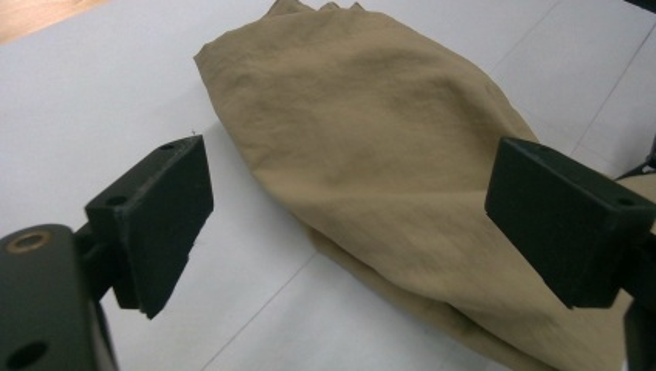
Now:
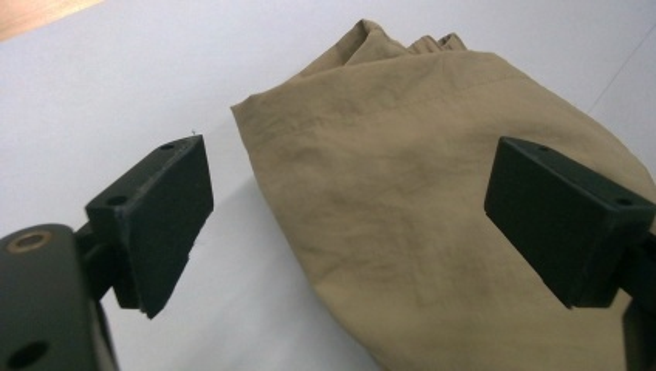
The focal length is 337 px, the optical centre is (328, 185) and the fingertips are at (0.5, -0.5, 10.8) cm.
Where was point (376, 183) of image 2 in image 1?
[292, 95]
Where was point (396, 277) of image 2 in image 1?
[311, 162]
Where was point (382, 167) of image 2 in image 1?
[293, 83]
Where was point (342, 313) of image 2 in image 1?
[273, 187]
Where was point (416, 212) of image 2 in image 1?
[320, 114]
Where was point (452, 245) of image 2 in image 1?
[348, 137]
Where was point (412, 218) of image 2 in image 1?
[317, 118]
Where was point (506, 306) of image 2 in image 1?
[396, 184]
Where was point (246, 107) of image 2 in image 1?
[202, 53]
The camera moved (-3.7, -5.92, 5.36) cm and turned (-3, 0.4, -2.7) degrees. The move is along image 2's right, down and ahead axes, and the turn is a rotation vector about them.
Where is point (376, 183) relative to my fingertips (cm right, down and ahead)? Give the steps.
Same point in image 1: (292, 95)
Lens distortion: small
With the camera's turn undone = (292, 95) rotated by (3, -0.4, 2.7) degrees = (294, 74)
Shift in y = 74 − 183 = -109 px
Pixels from centre = 74 − 185 = -111 px
Depth = (focal length × move down − pixels from centre × move ahead) ÷ shift = (337 × (-5.92) − (-111) × 5.36) ÷ (-109) = (-1995.04 − (-594.96)) ÷ (-109) = -1400.08 ÷ (-109) = 12.8 cm
Right of the camera = (x − centre x) × depth ÷ focal length = (376 − 328) × 12.8 ÷ 337 = 1.8 cm
Down from the camera = (y − centre y) × depth ÷ focal length = (183 − 185) × 12.8 ÷ 337 = -0.1 cm
Offset = (right, down, depth) − fingertips = (1.8, -0.1, 12.8) − (0.5, -0.5, 10.8) = (1.3, 0.4, 2.0) cm
Is that point where the fingertips would close? no
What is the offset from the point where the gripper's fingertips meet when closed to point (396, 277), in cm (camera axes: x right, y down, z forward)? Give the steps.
Same point in image 1: (311, 162)
Lens distortion: small
With the camera's turn undone = (311, 162) rotated by (3, -0.4, 2.7) degrees = (310, 143)
Shift in y = 143 − 277 = -134 px
Pixels from centre = 143 − 185 = -42 px
Depth = (focal length × move down − pixels from centre × move ahead) ÷ shift = (337 × (-5.92) − (-42) × 5.36) ÷ (-134) = (-1995.04 − (-225.12)) ÷ (-134) = -1769.92 ÷ (-134) = 13.2 cm
Right of the camera = (x − centre x) × depth ÷ focal length = (396 − 328) × 13.2 ÷ 337 = 2.7 cm
Down from the camera = (y − centre y) × depth ÷ focal length = (277 − 185) × 13.2 ÷ 337 = 3.6 cm
Offset = (right, down, depth) − fingertips = (2.7, 3.6, 13.2) − (0.5, -0.5, 10.8) = (2.2, 4.1, 2.4) cm
Is that point where the fingertips would close? no
